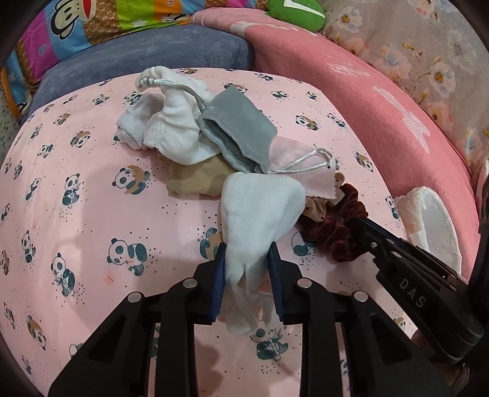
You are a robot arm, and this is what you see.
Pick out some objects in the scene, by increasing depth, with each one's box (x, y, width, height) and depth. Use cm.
brown scrunchie: [298, 184, 70, 78], 13.8 cm
olive green cloth: [166, 154, 70, 42], 14.0 cm
gray velvet drawstring pouch: [197, 86, 80, 88], 14.6 cm
pink drawstring pouch: [269, 136, 67, 63], 17.1 cm

